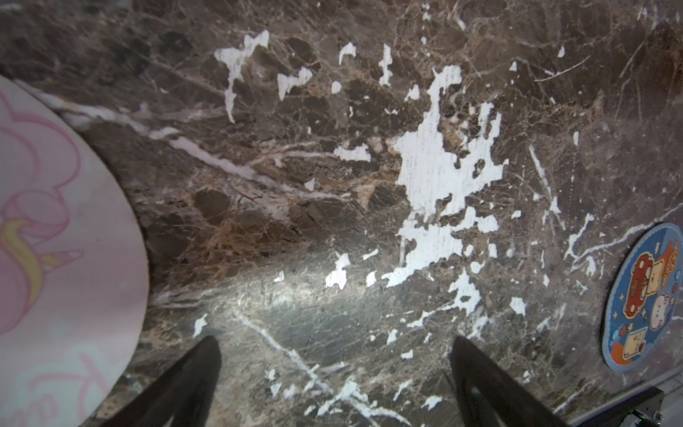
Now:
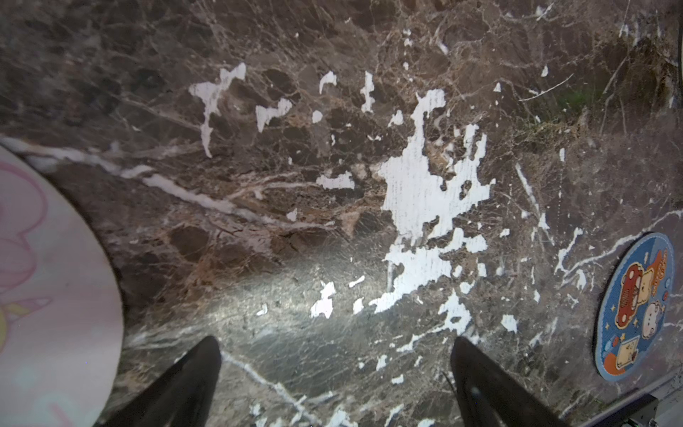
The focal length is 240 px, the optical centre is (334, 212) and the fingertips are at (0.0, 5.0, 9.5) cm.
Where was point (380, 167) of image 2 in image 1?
[396, 141]
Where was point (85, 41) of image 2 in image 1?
[118, 2]
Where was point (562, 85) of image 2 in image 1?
[578, 66]
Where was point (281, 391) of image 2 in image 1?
[295, 358]
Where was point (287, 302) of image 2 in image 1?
[303, 271]
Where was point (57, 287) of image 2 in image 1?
[88, 241]
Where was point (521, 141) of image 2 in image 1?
[535, 122]
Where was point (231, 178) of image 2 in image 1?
[252, 144]
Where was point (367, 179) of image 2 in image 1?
[383, 152]
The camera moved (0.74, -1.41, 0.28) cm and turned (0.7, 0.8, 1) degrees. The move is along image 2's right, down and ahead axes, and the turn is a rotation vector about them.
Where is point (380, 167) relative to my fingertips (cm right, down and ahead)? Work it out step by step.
Same point in image 1: (396, 141)
Lens distortion: small, but non-square pixels can throw off triangulation
Depth by eye ~ 14.7 cm
Right of the camera ~ 2.8 cm
Down from the camera ~ -2.6 cm
Offset = (right, down, depth) - fingertips = (2.8, -2.6, 14.7) - (0.0, 5.0, 9.5) = (2.8, -7.6, 5.2) cm
Would closing now pinch that exact spot? no
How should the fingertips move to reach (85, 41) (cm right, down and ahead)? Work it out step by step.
Same point in image 1: (118, 2)
Lens distortion: small, but non-square pixels can throw off triangulation
Depth by eye ~ 9.4 cm
Right of the camera ~ -9.8 cm
Down from the camera ~ -6.3 cm
Offset = (right, down, depth) - fingertips = (-9.8, -6.3, 9.4) - (0.0, 5.0, 9.5) = (-9.8, -11.3, -0.1) cm
Would closing now pinch that exact spot? no
